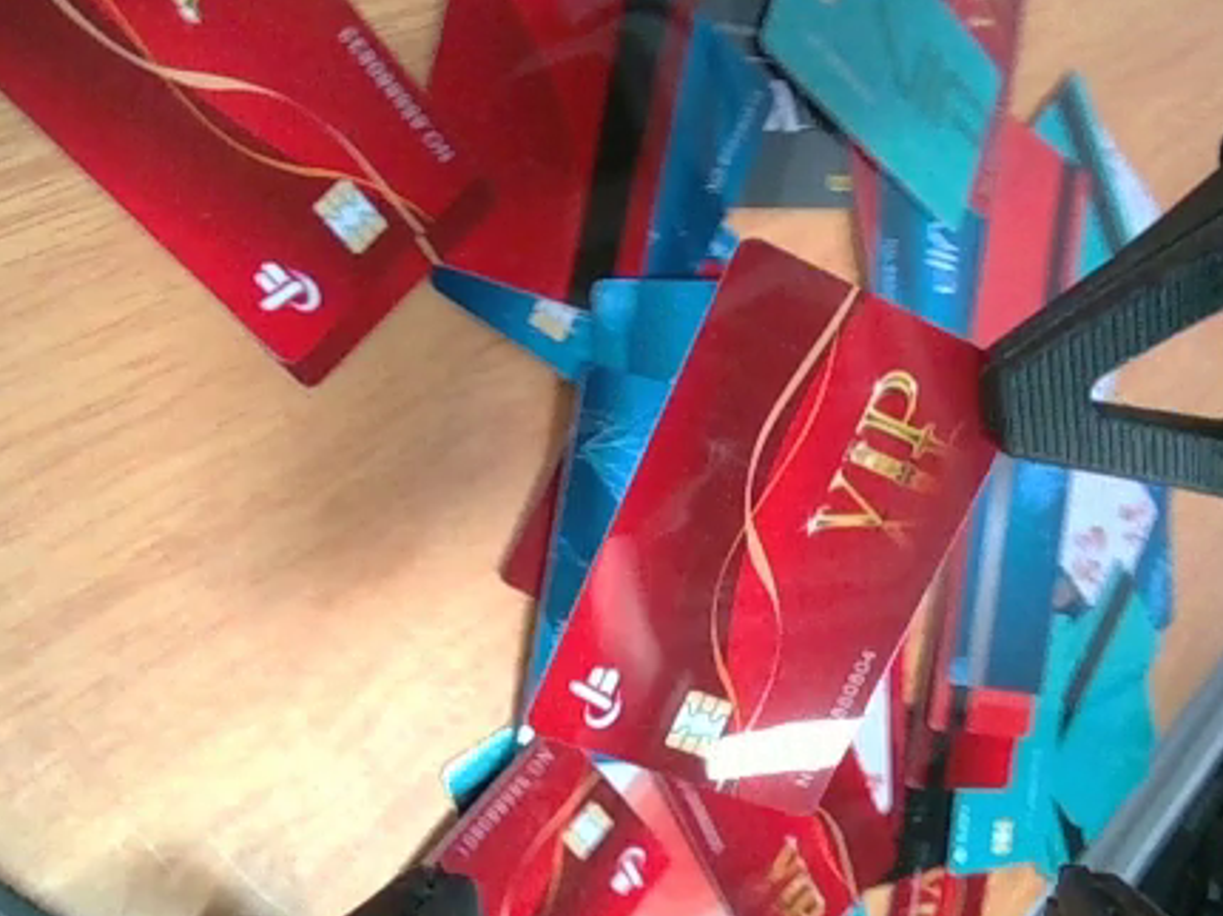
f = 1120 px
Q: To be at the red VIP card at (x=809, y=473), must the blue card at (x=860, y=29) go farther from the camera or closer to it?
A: Closer
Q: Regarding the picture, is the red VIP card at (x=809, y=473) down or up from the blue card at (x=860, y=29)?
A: Down
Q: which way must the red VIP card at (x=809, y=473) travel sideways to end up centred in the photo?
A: Left
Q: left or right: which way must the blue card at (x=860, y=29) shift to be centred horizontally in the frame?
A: Left
